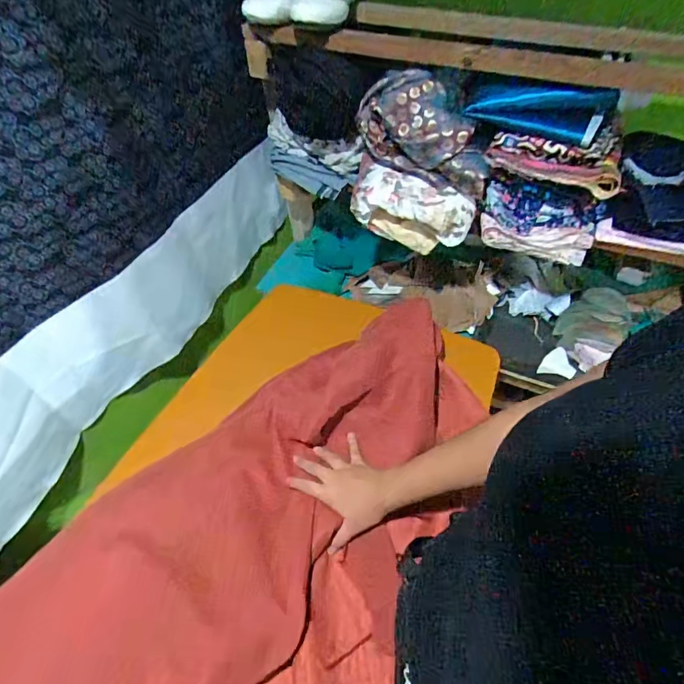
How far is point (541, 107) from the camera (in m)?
0.617
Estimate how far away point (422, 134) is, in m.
0.654
